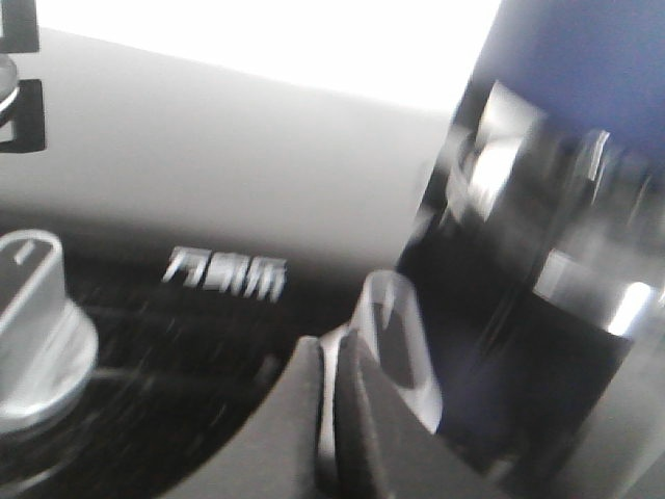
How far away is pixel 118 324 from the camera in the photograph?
188 millimetres

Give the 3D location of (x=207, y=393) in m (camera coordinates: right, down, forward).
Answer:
(-0.042, 0.056, 0.174)

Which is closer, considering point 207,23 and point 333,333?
point 333,333

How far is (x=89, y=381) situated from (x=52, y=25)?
477 mm

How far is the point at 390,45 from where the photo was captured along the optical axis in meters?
0.54

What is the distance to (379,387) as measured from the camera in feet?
0.29

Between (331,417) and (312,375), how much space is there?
1.1 centimetres

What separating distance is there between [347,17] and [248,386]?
43.8cm

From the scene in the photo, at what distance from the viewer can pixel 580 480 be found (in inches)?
7.37

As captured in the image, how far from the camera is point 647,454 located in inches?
8.09

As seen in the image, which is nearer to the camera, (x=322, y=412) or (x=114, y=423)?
(x=322, y=412)

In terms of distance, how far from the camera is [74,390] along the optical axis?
159 millimetres

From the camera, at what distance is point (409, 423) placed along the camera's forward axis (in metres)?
0.08

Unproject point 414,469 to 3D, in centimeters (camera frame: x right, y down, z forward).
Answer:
(1.0, 3.0, 6.4)

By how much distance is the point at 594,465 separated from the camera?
7.66 inches

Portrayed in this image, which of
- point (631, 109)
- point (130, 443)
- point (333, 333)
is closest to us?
point (130, 443)

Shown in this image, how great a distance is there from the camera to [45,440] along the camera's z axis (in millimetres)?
145

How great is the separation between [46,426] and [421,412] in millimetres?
108

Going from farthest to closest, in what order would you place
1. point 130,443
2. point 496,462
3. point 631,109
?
point 631,109 → point 496,462 → point 130,443

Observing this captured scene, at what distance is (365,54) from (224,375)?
0.44 meters

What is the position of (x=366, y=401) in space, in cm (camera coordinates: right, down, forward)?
(0.5, 2.8, 8.4)

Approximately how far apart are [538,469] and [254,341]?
114 millimetres

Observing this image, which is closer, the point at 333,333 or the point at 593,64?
the point at 333,333
